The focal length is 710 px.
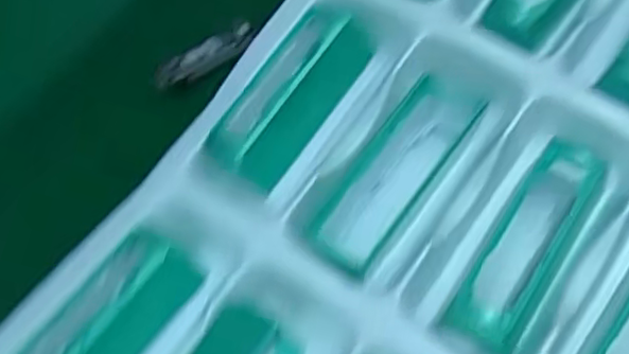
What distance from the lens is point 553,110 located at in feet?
0.87

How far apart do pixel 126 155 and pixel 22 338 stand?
0.39m

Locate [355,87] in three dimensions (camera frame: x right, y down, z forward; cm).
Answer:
(1.6, -3.6, 28.2)

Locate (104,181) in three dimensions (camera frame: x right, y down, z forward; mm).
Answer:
(-188, 4, 637)

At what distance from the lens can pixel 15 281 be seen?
2.084 ft

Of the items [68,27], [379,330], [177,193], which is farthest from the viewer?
[68,27]

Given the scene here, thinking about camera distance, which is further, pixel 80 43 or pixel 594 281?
pixel 80 43

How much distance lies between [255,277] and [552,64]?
139 mm

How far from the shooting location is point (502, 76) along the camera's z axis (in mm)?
270

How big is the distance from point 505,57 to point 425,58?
31mm

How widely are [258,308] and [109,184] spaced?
0.42 meters

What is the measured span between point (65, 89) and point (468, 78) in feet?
1.48

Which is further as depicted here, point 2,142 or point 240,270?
point 2,142

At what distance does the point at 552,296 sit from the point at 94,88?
479mm

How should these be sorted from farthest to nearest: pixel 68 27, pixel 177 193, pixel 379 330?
pixel 68 27, pixel 177 193, pixel 379 330

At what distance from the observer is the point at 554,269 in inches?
9.97

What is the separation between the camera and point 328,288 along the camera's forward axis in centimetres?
24.5

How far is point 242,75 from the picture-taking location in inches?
11.28

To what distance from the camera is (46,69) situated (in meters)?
0.62

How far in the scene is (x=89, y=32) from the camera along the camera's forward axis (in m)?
0.61

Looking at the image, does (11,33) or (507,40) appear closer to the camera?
(507,40)

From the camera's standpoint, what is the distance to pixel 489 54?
27.4cm

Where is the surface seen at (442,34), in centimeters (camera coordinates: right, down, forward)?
(5.0, -5.6, 27.8)
